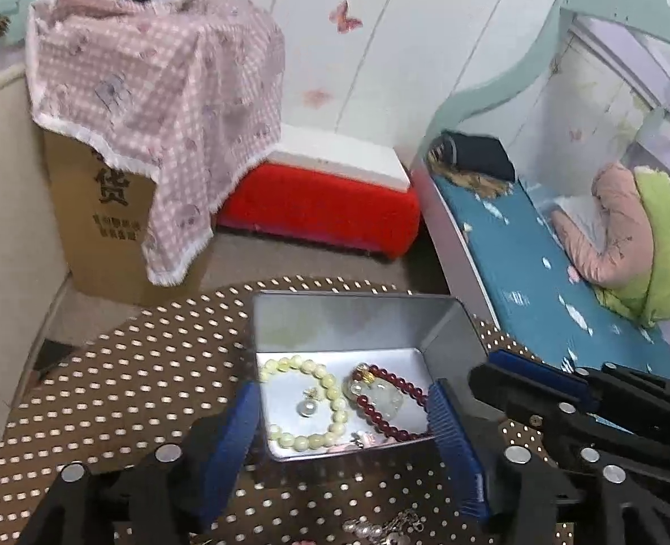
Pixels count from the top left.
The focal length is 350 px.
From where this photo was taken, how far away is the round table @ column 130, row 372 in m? Approximately 0.197 m.
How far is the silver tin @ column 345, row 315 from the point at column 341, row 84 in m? Approximately 1.326 m.
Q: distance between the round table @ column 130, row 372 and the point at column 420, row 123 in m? Approximately 1.494 m.
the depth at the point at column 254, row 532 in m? Approximately 0.151 m.
